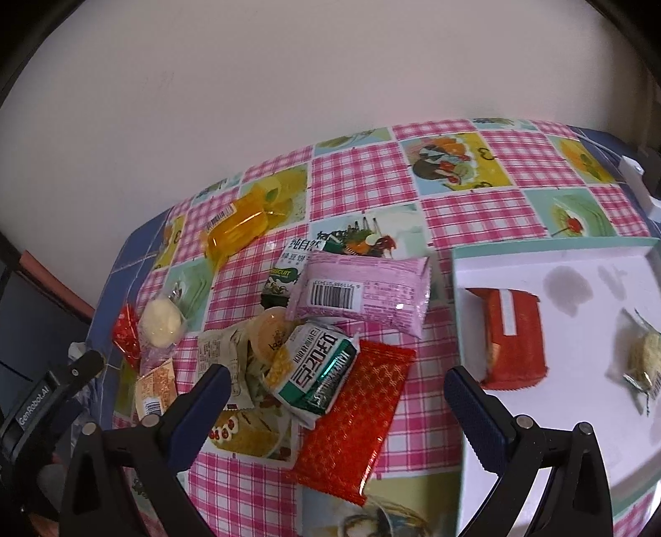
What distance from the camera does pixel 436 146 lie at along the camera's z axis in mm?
293

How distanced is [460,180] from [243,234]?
0.258 meters

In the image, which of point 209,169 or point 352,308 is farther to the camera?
point 209,169

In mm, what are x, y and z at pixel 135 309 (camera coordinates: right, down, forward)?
(-327, 60, 335)

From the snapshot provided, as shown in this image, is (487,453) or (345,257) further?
(345,257)

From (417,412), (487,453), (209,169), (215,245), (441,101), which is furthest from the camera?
(209,169)

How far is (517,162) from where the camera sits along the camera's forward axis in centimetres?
24.3

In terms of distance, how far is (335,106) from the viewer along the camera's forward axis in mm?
332

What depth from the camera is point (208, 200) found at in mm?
407

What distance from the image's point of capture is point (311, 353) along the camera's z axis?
0.168 m

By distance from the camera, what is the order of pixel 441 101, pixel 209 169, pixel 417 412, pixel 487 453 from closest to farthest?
pixel 487 453
pixel 417 412
pixel 441 101
pixel 209 169

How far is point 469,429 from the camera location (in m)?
0.072

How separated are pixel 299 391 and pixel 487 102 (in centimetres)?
45.9

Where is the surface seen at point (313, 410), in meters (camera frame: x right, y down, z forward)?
(-0.012, 0.092, 0.147)

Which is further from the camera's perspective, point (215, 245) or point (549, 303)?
point (215, 245)

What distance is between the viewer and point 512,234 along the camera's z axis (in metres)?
0.199

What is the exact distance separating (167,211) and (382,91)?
0.503 metres

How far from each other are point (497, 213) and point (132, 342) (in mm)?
448

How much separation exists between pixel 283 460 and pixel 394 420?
3.65 inches

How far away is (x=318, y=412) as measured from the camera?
0.491ft

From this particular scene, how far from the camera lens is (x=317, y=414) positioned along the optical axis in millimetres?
148

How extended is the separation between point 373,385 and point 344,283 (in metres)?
0.075

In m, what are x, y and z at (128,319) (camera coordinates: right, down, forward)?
(-0.266, 0.060, 0.255)
